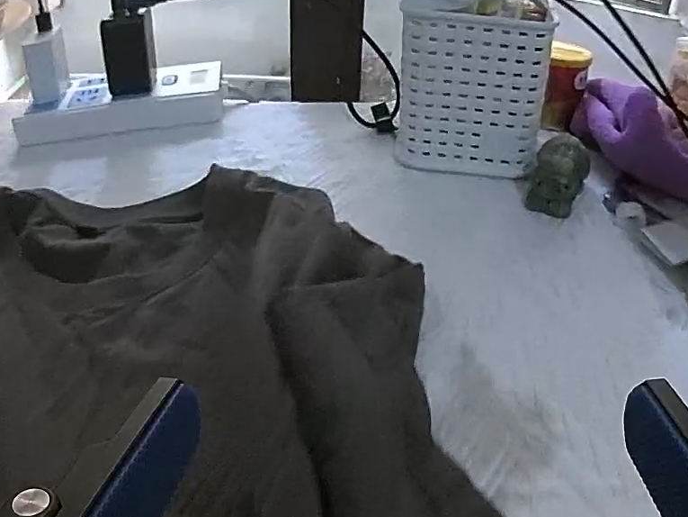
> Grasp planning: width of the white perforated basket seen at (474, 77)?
roughly 0.092 meters
